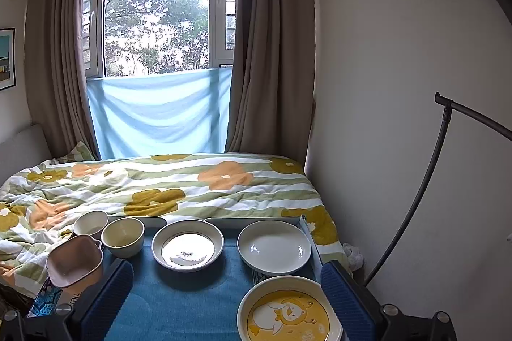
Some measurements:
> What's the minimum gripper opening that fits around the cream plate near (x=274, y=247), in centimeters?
Around 17.4cm across.
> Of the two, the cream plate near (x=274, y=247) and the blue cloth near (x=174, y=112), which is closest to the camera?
The cream plate, it seems.
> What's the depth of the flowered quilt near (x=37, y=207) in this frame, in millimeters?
876mm or so.
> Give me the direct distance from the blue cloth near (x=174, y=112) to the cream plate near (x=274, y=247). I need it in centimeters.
Straight line: 139.4cm.
